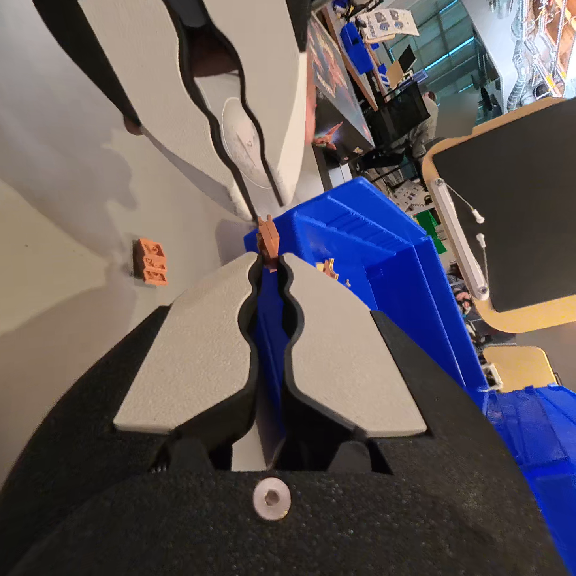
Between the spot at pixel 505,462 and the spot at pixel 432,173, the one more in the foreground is the spot at pixel 505,462.
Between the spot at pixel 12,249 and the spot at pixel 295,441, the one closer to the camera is the spot at pixel 12,249.
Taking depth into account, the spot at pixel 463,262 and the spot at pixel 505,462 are 52.9 centimetres apart.
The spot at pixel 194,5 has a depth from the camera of 12.2 centimetres.
